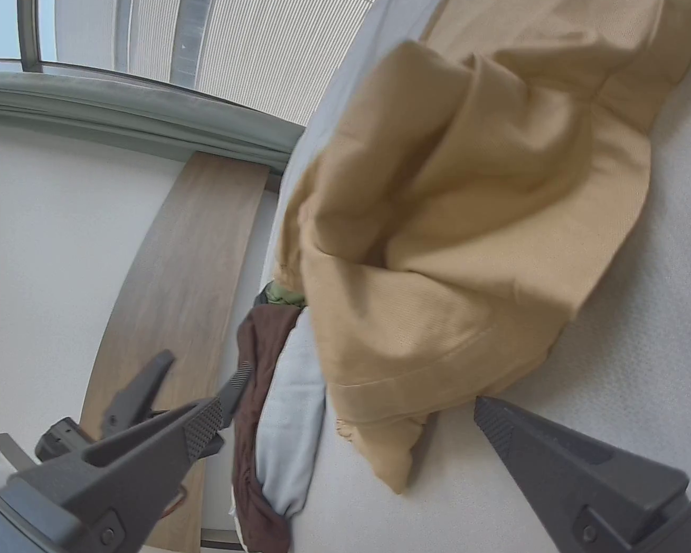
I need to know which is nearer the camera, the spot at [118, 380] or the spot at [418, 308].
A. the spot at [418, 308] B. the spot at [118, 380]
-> A
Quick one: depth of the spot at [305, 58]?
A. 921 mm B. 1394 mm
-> A
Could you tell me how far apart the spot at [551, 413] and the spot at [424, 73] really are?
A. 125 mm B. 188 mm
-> A
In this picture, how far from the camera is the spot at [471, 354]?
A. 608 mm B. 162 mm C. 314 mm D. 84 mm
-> D
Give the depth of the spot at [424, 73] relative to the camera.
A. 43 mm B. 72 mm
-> B
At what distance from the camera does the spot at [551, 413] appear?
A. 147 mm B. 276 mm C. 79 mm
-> C
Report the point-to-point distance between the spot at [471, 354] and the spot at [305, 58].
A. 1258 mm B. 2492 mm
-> A
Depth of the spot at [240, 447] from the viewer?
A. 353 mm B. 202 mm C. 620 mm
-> A
